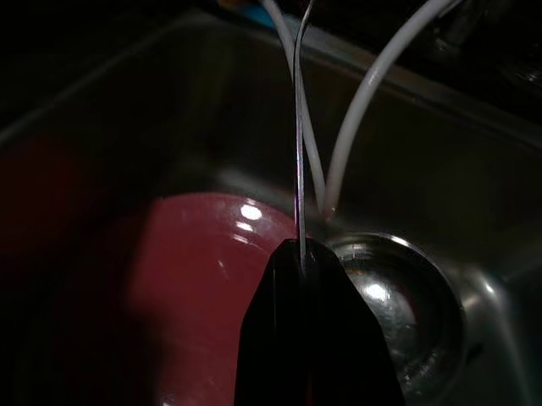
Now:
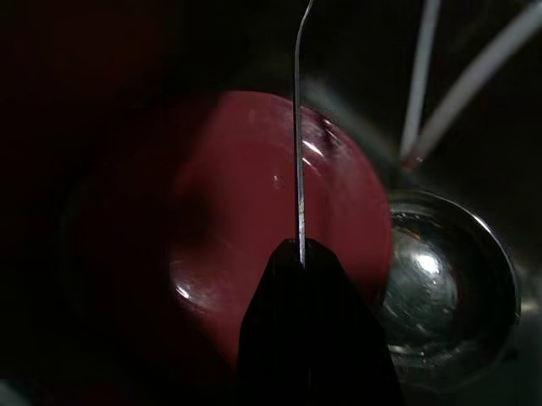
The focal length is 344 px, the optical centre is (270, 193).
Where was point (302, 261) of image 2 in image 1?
on the gripper
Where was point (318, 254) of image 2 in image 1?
on the gripper
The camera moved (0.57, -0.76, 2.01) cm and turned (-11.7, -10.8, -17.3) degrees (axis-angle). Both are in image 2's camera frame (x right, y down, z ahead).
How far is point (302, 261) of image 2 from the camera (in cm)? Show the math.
Match in image 1: it moves with the camera, so can't triangulate
Estimated depth ≈ 9.0 cm
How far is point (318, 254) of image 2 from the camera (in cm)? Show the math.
Match in image 1: it moves with the camera, so can't triangulate
Estimated depth ≈ 9.3 cm
